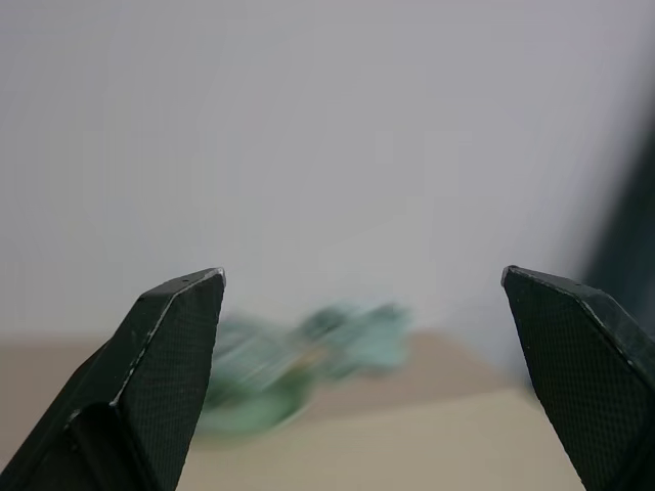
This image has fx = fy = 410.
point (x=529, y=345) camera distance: 3.5 inches
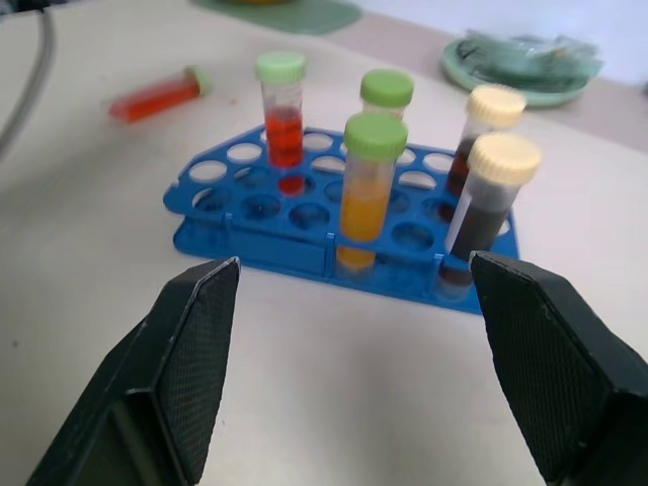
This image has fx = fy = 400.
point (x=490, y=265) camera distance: 3.6 inches
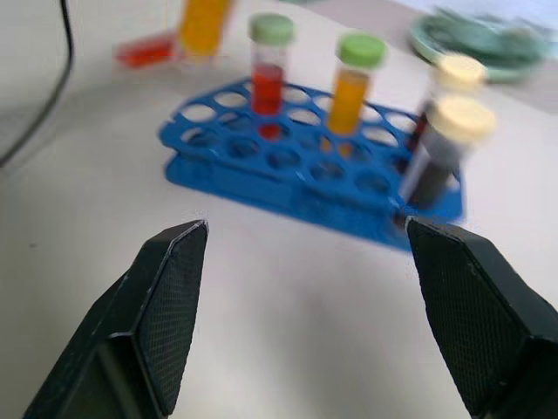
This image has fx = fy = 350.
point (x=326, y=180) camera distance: 10.5 inches
